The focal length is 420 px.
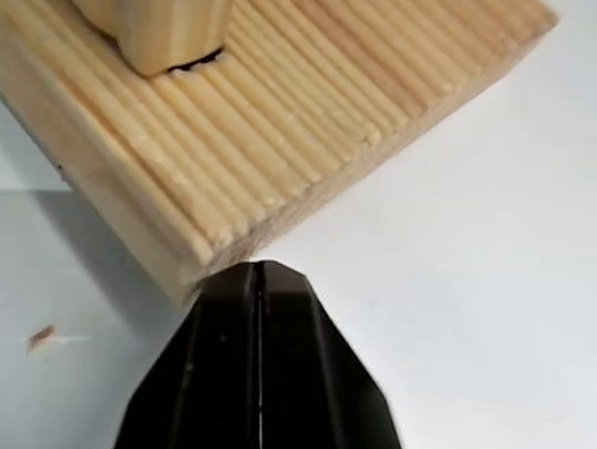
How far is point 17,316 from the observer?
0.305 feet

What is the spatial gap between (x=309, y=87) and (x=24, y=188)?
0.246 ft

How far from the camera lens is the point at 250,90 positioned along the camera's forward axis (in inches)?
3.80

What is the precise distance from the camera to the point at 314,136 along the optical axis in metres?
0.098

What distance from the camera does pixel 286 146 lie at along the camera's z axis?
94mm

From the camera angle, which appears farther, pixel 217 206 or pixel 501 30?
pixel 501 30

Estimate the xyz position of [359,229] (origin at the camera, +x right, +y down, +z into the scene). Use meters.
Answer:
(0.017, 0.002, 0.123)

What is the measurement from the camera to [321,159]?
9.6cm

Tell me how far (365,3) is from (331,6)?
0.011m

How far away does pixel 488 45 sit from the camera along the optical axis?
0.129 m

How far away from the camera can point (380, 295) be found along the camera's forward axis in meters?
0.116

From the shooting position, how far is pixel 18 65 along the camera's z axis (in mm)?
90

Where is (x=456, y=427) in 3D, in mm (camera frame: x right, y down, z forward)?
(40, 51, 107)

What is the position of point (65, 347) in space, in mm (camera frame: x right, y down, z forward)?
(-53, 28, 93)

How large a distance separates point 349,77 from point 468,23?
0.049 metres

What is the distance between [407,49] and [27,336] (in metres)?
0.118

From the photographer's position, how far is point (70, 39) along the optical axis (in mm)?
87

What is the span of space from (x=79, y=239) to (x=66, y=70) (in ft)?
0.130

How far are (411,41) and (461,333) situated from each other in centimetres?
8.0

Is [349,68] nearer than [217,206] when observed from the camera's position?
No
